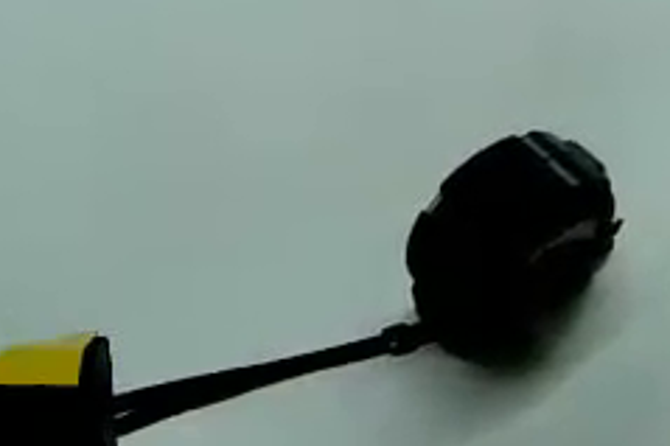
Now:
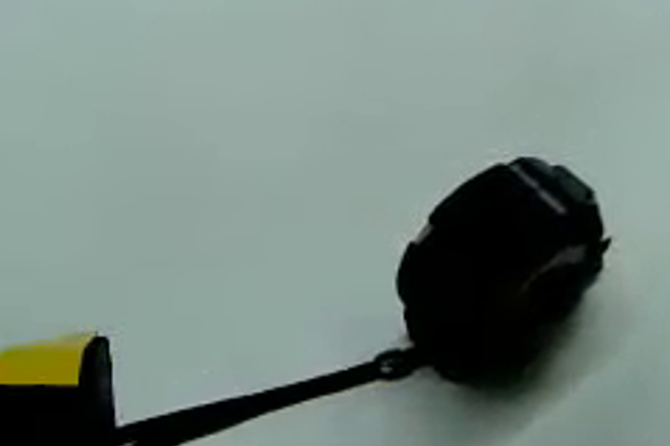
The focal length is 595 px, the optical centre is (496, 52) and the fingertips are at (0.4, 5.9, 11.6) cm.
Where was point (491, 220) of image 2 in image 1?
[503, 192]
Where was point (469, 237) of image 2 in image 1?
[480, 207]
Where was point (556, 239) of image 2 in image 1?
[567, 214]
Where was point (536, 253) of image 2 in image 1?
[546, 227]
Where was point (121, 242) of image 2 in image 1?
[130, 220]
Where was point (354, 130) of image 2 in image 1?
[367, 109]
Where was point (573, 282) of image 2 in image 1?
[582, 260]
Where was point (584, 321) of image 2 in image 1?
[594, 301]
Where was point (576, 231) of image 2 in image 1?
[587, 206]
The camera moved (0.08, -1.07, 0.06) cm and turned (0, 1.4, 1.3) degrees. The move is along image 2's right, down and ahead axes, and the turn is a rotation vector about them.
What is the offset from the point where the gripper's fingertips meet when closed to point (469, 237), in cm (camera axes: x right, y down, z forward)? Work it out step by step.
Same point in image 1: (480, 207)
Lens distortion: too large to triangulate
Estimated depth ≈ 21.2 cm
Right of the camera ≈ -1.0 cm
Down from the camera ≈ 6.8 cm
From the fingertips = (right, down, depth) - fingertips = (-1.0, 6.8, 21.2) - (0.4, 5.9, 11.6) = (-1.4, 0.9, 9.6) cm
Would closing now pinch that exact spot? no
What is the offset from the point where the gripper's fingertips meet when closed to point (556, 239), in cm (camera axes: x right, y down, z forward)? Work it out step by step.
Same point in image 1: (567, 214)
Lens distortion: too large to triangulate
Estimated depth ≈ 20.6 cm
Right of the camera ≈ 2.2 cm
Down from the camera ≈ 6.8 cm
From the fingertips = (right, down, depth) - fingertips = (2.2, 6.8, 20.6) - (0.4, 5.9, 11.6) = (1.8, 0.9, 9.0) cm
Would closing now pinch that exact spot? no
